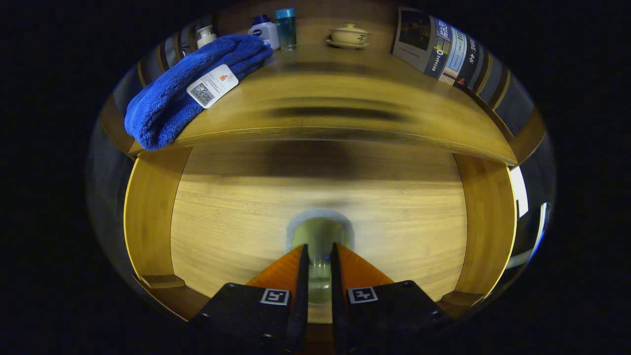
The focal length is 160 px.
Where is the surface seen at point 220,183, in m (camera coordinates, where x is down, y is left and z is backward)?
(-0.001, 0.149, -0.209)

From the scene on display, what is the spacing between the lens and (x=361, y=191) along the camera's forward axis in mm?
206

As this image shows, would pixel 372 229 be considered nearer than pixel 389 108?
No

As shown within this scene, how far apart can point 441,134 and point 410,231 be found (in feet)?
0.495

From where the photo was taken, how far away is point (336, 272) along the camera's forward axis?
91mm

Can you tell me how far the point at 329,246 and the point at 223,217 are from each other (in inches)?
6.02

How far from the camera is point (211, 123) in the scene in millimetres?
93

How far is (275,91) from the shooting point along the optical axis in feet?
0.350

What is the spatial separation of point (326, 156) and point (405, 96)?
14.3 cm

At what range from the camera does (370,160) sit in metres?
0.223

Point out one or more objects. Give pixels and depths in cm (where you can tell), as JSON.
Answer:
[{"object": "dark blue cap", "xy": [261, 19]}, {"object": "white paper tag", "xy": [212, 85], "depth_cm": 9.0}, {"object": "printed paper booklet", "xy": [438, 47]}, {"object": "saucer", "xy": [348, 45]}, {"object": "white pump bottle", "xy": [205, 35]}, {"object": "smooth brown wooden countertop", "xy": [335, 104], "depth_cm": 9.7}]

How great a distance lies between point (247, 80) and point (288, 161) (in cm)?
13.7

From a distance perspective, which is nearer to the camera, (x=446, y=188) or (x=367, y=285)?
(x=367, y=285)

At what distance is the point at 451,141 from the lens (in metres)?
0.086

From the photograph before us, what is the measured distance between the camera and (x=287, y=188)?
0.207 m

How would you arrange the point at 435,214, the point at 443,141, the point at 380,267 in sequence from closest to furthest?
the point at 443,141 → the point at 380,267 → the point at 435,214

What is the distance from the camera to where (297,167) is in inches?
8.61

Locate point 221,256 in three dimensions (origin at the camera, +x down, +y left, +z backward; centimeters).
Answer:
(11.2, 13.5, -16.8)
